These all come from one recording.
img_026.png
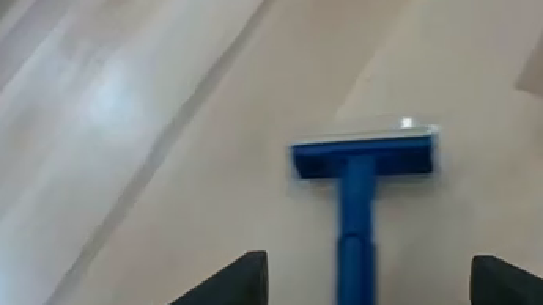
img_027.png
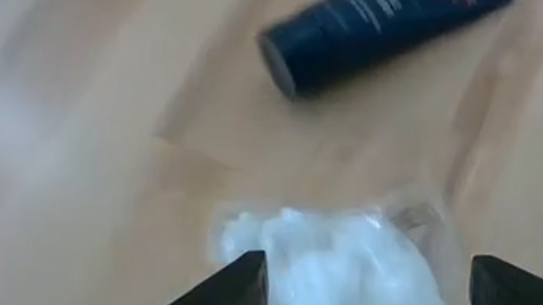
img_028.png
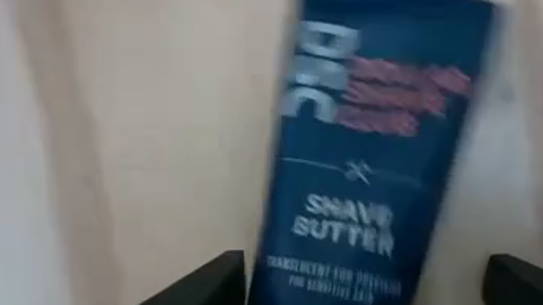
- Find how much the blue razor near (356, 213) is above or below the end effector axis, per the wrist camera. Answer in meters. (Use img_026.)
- 0.005 meters up
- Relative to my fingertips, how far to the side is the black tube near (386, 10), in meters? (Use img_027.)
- 0.013 meters right
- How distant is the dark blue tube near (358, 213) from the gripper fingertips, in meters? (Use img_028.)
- 0.024 meters
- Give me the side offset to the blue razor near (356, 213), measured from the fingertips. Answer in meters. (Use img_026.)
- 0.002 meters left
